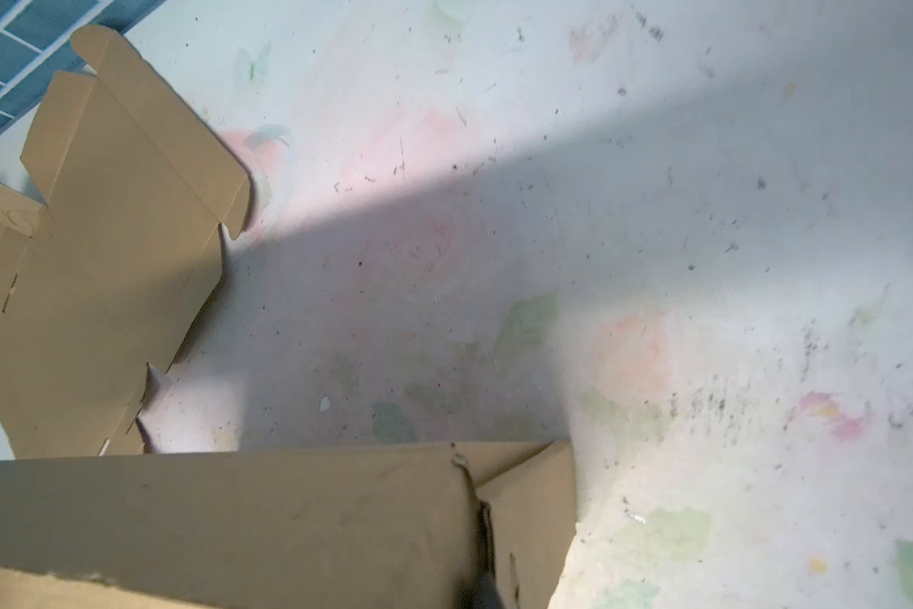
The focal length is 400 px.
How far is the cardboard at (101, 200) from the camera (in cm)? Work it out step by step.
True span: about 46.0 cm
Edge pixels: (2, 423), (157, 76)
Span in the image = sqrt((157 - 2)^2 + (423 - 76)^2) = 380 px
Depth = focal length * true span / span in the image = 400 * 46.0 / 380 = 48.4 cm
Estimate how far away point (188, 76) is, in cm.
39.1
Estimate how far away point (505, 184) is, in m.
0.264
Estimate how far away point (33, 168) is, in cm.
48.3
